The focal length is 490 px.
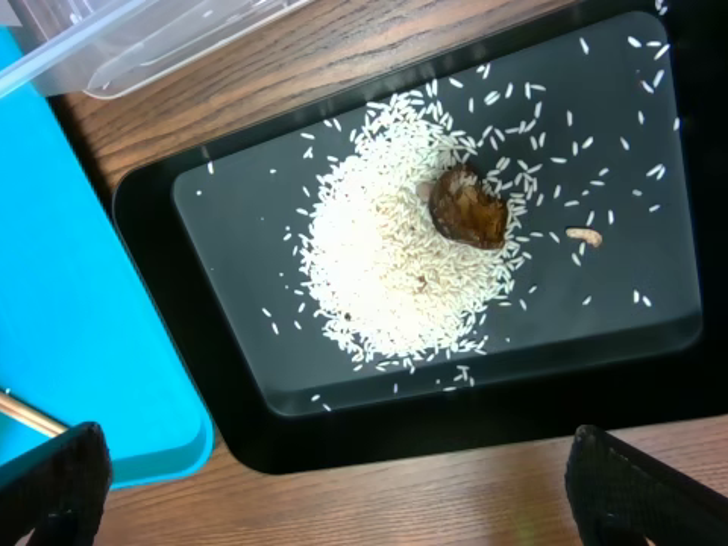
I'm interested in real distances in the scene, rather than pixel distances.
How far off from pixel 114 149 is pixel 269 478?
239mm

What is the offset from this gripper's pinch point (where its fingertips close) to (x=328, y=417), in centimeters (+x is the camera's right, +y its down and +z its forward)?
(-1.7, 5.6, 21.4)

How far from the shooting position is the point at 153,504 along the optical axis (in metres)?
0.37

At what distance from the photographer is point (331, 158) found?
0.25m

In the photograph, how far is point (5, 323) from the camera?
1.056 ft

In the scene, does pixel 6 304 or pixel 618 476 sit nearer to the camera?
pixel 618 476

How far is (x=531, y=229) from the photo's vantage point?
0.25 m

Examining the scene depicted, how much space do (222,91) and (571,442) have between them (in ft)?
0.91

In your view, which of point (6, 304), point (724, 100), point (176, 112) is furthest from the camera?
point (6, 304)

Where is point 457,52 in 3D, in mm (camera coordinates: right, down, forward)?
(41, -97, 218)

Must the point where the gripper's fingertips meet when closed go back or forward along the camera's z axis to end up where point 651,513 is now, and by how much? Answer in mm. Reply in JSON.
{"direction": "back", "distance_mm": 21}

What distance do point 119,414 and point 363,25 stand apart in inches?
11.75

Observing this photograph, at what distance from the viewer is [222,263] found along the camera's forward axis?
281mm

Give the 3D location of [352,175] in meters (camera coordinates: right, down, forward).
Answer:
(-0.006, -0.049, 0.249)

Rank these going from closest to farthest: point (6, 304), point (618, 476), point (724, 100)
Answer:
point (618, 476) → point (724, 100) → point (6, 304)

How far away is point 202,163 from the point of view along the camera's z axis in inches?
10.19

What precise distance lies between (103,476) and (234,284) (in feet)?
0.65

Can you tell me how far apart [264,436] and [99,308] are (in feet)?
0.44

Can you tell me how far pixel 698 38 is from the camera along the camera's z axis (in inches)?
7.88

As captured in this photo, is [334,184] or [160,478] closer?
[334,184]

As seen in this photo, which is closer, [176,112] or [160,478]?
[176,112]

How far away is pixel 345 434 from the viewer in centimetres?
29.8

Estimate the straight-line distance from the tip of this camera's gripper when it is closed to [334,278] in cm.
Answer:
18.1

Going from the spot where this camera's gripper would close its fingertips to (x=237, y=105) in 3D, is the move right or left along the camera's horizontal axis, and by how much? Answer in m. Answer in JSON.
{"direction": "left", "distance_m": 0.059}

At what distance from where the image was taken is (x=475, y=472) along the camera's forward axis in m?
0.31

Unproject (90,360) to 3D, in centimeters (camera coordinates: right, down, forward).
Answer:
(-18.6, 5.9, 32.3)

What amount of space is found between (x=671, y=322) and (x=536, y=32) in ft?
0.52
